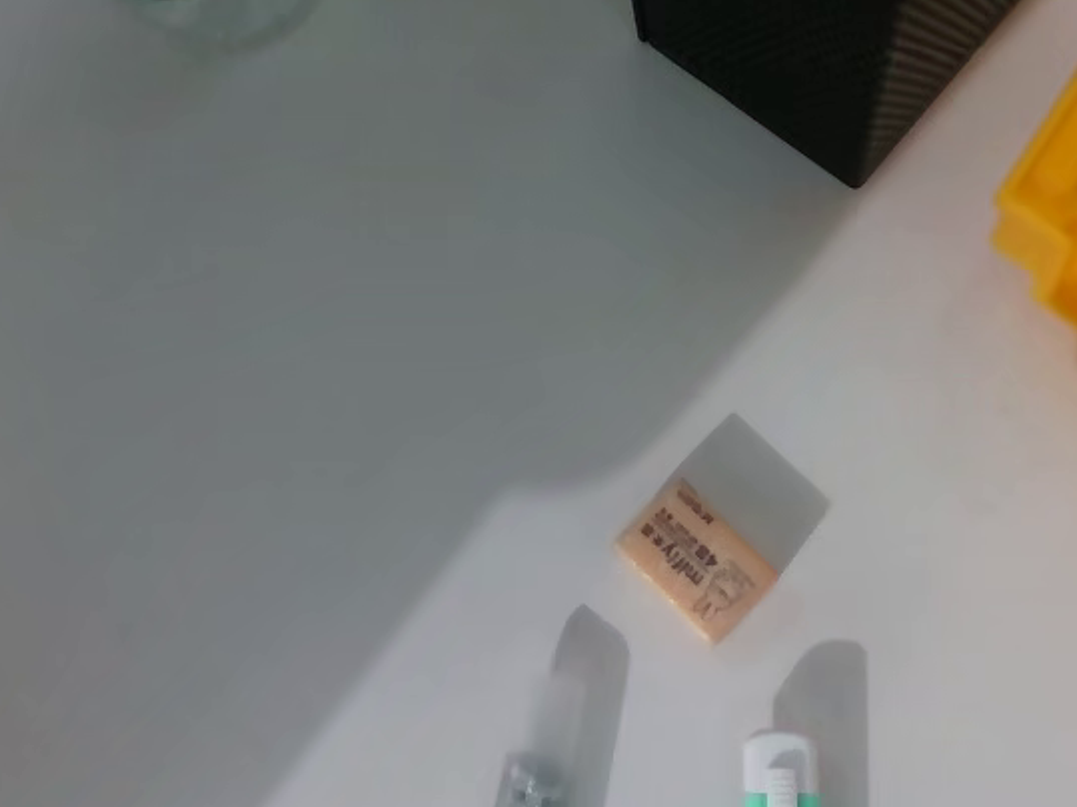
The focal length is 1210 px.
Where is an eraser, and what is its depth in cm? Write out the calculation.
Location: (678, 544)
Endpoints: (645, 508), (749, 611)
Apparent span = √((749 − 645)² + (611 − 508)²) = 146 px
Real span ≈ 3.1 cm
Distance = focal length × real span ÷ apparent span = 1210 × 3.1 ÷ 146 = 25.7 cm
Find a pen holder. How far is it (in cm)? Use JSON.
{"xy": [830, 6], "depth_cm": 23.1}
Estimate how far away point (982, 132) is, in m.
0.30
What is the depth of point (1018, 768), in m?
0.26
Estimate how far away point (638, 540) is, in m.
0.27
